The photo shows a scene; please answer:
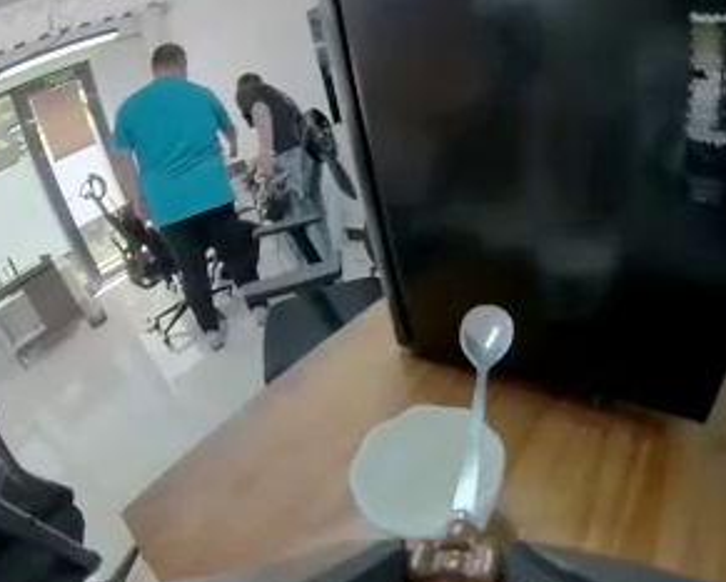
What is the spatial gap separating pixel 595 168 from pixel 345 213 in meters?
2.997

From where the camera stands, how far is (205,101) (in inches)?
74.51

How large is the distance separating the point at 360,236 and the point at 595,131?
9.846 ft

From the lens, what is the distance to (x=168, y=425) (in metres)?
1.887

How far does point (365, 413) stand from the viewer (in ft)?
1.350

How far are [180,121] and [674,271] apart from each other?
7.170 ft

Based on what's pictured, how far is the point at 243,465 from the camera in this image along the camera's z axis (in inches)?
15.45

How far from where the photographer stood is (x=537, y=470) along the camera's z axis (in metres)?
0.280

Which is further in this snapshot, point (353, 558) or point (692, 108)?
point (692, 108)

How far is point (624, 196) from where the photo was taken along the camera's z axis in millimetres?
225

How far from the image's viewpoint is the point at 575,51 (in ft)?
0.684

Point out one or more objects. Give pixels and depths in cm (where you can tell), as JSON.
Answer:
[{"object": "white cup", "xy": [410, 478], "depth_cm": 23.7}, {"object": "wooden table", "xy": [647, 468], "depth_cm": 24.0}, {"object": "spoon", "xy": [472, 418]}, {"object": "black box", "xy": [572, 93], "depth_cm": 22.2}]

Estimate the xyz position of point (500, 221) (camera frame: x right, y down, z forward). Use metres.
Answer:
(0.114, -0.062, 0.307)

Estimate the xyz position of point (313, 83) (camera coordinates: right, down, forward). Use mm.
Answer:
(-385, -1444, 2600)

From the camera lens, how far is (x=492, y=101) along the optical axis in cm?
26.5

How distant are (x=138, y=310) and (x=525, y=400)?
390.3 cm

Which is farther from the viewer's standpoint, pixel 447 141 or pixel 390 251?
pixel 390 251

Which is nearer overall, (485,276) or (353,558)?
(353,558)
